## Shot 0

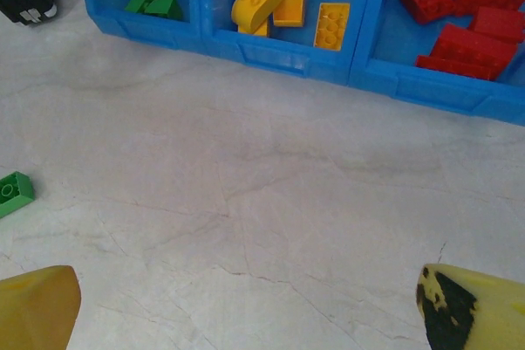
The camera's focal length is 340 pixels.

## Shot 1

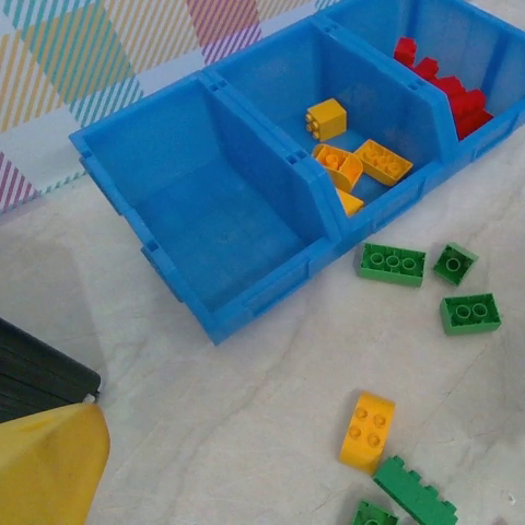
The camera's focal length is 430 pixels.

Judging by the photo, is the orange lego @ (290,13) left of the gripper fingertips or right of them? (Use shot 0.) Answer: Right
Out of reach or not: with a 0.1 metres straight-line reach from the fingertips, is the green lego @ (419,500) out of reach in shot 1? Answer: Yes
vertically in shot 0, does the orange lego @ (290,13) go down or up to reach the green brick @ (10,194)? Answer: Down
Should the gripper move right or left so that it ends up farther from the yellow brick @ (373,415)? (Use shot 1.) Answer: Left
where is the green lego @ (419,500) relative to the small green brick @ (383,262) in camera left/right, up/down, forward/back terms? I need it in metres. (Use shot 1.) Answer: Right: 0.009 metres / down: 0.176 metres / back: 0.120 metres
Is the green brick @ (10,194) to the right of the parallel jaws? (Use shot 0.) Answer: No
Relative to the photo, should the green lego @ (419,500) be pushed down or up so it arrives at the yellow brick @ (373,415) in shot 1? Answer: Up
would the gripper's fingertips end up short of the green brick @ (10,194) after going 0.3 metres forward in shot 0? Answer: No
